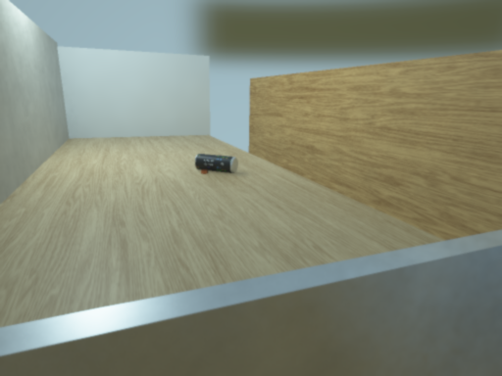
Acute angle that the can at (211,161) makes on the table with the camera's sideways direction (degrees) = 21
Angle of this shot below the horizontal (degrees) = 16
